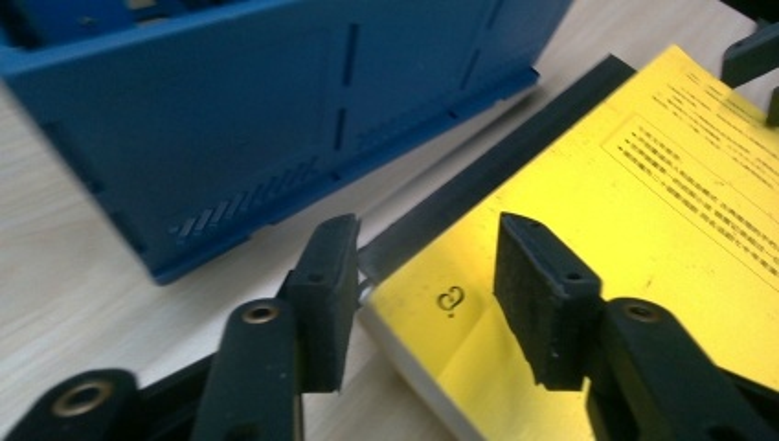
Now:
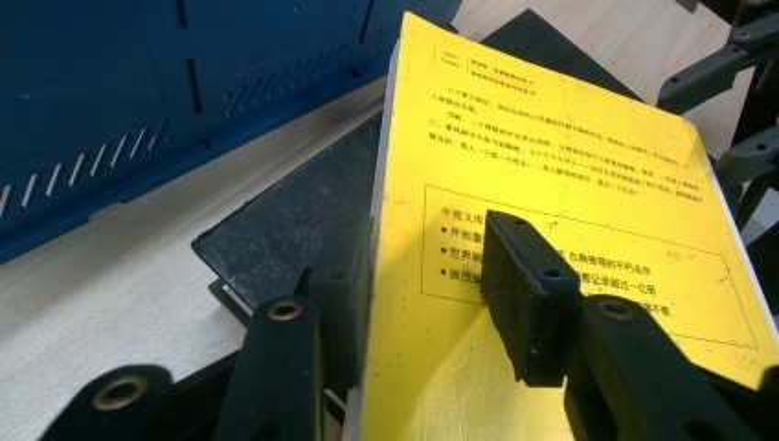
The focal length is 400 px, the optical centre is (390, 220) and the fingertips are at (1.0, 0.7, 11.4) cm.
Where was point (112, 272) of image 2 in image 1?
[268, 280]
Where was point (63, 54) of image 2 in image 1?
[266, 109]
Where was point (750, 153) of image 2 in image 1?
out of view
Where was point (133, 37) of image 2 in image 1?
[312, 94]
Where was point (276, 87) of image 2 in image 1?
[393, 128]
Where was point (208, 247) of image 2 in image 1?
[365, 258]
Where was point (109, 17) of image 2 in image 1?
[302, 81]
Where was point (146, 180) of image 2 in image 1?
[289, 207]
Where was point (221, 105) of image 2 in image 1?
[353, 144]
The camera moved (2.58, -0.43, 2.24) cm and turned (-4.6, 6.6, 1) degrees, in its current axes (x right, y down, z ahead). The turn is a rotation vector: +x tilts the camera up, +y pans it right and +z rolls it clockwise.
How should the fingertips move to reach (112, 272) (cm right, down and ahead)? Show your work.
In image 1: (268, 280)
Lens distortion: small
Corrected for the turn = (268, 280) rotated by (4.6, -6.6, -1) degrees = (218, 252)
Shift in x = 218 - 112 = 106 px
Pixels from centre = 218 - 390 = -172 px
Depth = (focal length × move right - pixels from centre × move ahead) / shift = (400 × 2.58 - (-172) × 2.24) / 106 = (1032 - (-385.28)) / 106 = 1417.28 / 106 = 13.4 cm
Right of the camera = (x - centre x) × depth / focal length = (112 - 390) × 13.4 / 400 = -9.3 cm
Down from the camera = (y - centre y) × depth / focal length = (272 - 220) × 13.4 / 400 = 1.7 cm
Offset = (right, down, depth) - fingertips = (-9.3, 1.7, 13.4) - (1.0, 0.7, 11.4) = (-10.3, 1.0, 2.0) cm
If I closed now, would that point be between the fingertips? no
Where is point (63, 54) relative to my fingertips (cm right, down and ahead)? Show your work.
In image 1: (266, 109)
Lens distortion: small
Corrected for the turn = (266, 109) rotated by (4.6, -6.6, -1) degrees = (207, 70)
Shift in x = 207 - 63 = 144 px
Pixels from centre = 207 - 390 = -183 px
Depth = (focal length × move right - pixels from centre × move ahead) / shift = (400 × 2.58 - (-183) × 2.24) / 144 = (1032 - (-409.92)) / 144 = 1441.92 / 144 = 10.0 cm
Right of the camera = (x - centre x) × depth / focal length = (63 - 390) × 10.0 / 400 = -8.2 cm
Down from the camera = (y - centre y) × depth / focal length = (54 - 220) × 10.0 / 400 = -4.2 cm
Offset = (right, down, depth) - fingertips = (-8.2, -4.2, 10.0) - (1.0, 0.7, 11.4) = (-9.2, -4.9, -1.4) cm
If I closed now, would that point be between the fingertips? no
